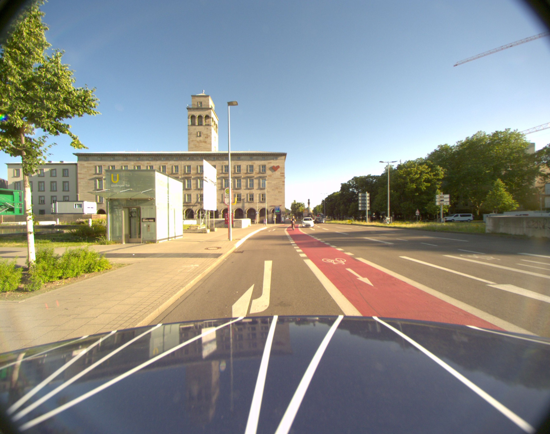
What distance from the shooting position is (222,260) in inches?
292

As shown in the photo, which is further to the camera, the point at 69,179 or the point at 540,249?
the point at 69,179

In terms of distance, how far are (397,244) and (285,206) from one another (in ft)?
151

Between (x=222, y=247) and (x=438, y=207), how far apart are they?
41019mm

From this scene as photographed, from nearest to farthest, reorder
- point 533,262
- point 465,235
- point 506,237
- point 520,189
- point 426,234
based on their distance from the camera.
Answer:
point 533,262, point 506,237, point 465,235, point 426,234, point 520,189

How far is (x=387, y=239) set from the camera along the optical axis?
1231cm

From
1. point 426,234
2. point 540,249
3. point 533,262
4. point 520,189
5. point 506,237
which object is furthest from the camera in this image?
point 520,189

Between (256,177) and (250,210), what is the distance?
10.3m

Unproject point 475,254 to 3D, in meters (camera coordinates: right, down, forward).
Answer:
(7.84, 1.40, 7.61)

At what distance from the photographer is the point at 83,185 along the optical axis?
54674 mm

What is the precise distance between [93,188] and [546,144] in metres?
124

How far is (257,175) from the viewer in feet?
182

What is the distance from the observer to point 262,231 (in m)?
22.8

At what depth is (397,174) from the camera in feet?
180

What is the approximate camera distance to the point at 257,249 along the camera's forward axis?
10237 mm

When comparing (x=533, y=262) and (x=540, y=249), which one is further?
(x=540, y=249)

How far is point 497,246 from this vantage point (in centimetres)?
908

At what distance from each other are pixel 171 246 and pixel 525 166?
81.7m

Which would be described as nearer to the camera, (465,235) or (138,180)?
(138,180)

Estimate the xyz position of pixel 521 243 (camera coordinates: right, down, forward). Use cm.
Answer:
(1217, 120, 959)

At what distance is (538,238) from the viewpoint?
9818 millimetres

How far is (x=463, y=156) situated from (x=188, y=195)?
264 ft

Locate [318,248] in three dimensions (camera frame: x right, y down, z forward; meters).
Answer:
(2.19, 1.52, 9.93)
